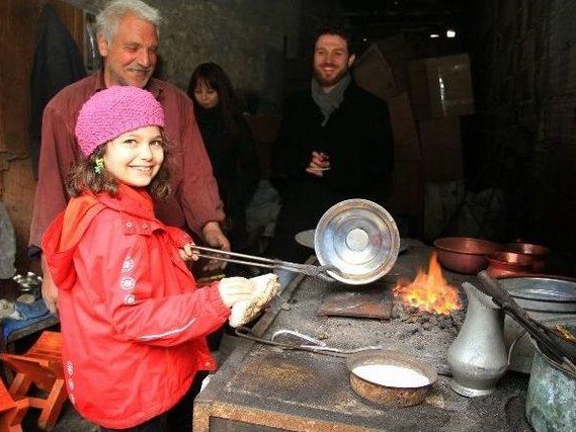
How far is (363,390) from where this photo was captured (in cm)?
185

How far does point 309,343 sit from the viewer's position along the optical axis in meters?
2.33

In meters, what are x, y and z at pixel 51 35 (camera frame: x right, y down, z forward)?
(-1.90, -1.44, 4.28)

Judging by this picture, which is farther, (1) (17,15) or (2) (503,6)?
(2) (503,6)

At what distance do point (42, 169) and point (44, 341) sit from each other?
175 centimetres

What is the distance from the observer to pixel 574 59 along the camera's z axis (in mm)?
3656

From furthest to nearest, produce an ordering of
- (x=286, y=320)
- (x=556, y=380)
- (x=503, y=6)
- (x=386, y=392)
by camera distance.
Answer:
(x=503, y=6), (x=286, y=320), (x=386, y=392), (x=556, y=380)

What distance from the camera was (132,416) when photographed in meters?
2.05

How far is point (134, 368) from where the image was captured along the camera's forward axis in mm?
2031

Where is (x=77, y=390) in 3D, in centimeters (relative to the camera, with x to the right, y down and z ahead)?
(-84, 70, 213)

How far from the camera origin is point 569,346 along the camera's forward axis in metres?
1.59

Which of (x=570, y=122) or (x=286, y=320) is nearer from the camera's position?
(x=286, y=320)

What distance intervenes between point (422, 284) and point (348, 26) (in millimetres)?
10116

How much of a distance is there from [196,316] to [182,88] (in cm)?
529

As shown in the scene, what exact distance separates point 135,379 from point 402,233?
4.77 meters

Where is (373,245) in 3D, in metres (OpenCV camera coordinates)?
(0.48, 0.16, 2.95)

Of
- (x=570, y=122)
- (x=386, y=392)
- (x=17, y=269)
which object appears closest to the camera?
(x=386, y=392)

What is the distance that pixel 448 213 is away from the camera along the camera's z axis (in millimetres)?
7751

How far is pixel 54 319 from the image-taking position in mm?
4135

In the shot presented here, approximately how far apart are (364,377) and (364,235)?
1152 mm

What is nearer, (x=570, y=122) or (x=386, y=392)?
(x=386, y=392)

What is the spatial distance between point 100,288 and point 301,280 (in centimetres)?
142

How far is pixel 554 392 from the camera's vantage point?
4.99 feet
